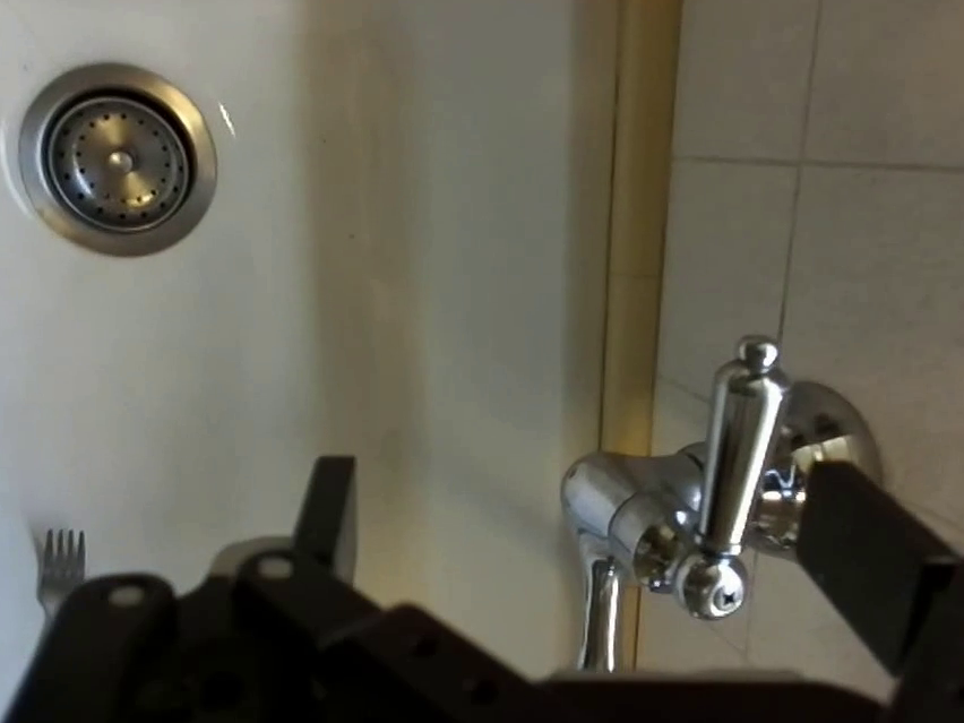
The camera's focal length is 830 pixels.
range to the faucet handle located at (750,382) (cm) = 22.4
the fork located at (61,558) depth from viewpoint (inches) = 21.9
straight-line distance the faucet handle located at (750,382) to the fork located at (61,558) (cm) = 48.2
